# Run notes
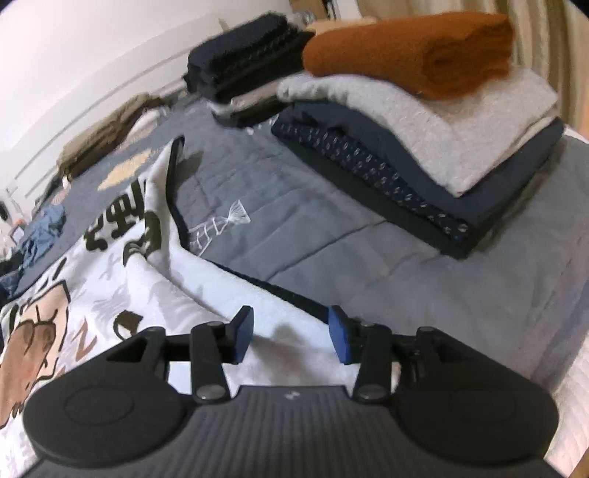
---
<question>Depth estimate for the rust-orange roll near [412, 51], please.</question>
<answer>Roughly 0.142 m.</answer>
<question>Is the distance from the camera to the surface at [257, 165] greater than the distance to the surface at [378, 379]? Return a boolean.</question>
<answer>True</answer>
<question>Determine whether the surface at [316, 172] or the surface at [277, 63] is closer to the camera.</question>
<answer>Should be the surface at [316, 172].</answer>
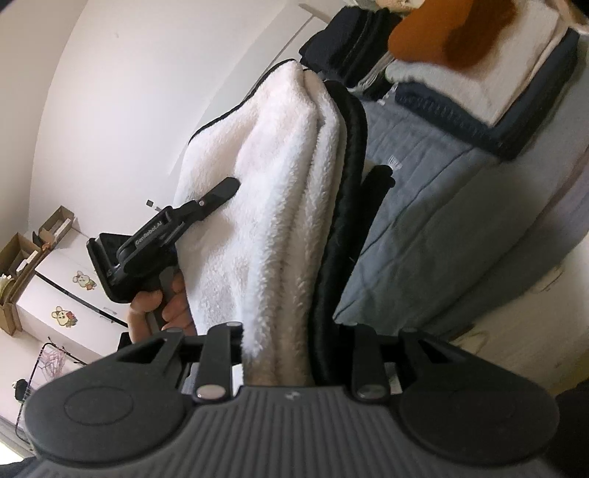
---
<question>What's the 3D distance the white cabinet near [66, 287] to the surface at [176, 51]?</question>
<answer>Roughly 2.130 m.</answer>
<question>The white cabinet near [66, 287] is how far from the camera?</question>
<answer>Maybe 1.801 m.</answer>
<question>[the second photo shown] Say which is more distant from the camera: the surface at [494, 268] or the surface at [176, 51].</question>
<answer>the surface at [176, 51]</answer>
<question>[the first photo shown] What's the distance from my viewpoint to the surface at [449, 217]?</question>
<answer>It's roughly 0.169 m from the lens.</answer>
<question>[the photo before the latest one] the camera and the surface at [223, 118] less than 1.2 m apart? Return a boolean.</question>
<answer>True</answer>
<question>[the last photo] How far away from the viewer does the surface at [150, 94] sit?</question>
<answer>About 1.591 m.</answer>
